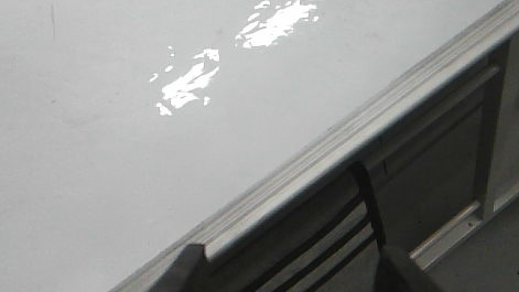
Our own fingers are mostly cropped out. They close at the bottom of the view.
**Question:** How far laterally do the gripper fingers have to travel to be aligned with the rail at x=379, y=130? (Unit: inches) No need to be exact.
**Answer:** 2 inches right.

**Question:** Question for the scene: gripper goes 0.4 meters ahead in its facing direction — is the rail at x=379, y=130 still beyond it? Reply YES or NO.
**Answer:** NO.

